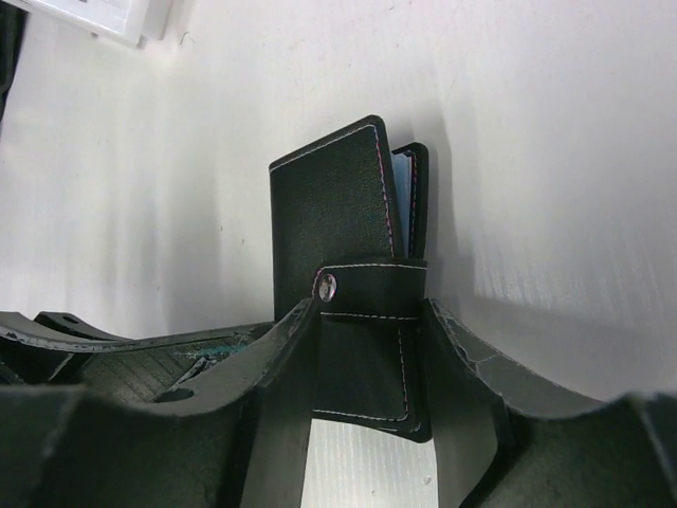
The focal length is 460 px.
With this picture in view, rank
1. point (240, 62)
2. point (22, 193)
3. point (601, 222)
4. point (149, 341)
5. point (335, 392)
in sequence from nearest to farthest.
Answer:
point (601, 222) → point (335, 392) → point (149, 341) → point (240, 62) → point (22, 193)

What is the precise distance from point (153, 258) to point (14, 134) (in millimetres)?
346

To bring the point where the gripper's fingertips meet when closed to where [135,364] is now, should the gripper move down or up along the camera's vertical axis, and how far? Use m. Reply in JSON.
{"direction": "down", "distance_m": 0.027}

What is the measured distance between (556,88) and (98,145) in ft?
1.124

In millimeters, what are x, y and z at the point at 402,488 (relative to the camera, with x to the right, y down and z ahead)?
(23, 85, 163)

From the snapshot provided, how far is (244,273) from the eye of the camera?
9.22 inches

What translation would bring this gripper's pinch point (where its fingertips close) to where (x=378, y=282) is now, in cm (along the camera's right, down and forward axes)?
(0.3, -0.8, -0.5)

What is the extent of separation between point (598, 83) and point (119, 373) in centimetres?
20.1

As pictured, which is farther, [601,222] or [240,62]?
[240,62]

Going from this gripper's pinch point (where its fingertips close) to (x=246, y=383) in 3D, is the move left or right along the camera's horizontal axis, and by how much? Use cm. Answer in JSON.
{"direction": "left", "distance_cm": 2.6}

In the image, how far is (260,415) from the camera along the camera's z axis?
0.071m

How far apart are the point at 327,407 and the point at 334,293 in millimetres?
42

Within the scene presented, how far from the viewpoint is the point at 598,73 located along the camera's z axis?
0.130 metres

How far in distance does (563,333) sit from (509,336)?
17 mm

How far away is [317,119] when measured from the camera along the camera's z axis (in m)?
0.208

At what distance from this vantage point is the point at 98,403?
3.7 cm

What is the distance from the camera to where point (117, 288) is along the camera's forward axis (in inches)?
12.80

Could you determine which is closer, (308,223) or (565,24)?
(565,24)

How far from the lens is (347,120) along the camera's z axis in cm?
19.6

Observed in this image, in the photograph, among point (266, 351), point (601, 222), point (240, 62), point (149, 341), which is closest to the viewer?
point (266, 351)

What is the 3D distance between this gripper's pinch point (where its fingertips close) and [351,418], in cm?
4.0

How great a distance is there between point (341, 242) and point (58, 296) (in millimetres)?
330

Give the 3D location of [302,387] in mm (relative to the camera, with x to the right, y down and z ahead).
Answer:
(-8, 32, 110)

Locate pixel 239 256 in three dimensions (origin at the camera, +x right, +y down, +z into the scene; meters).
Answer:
(-0.050, 0.001, 0.238)

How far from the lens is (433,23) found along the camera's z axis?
171 mm

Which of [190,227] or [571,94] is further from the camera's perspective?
[190,227]

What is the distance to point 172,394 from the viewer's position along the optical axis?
0.078 metres
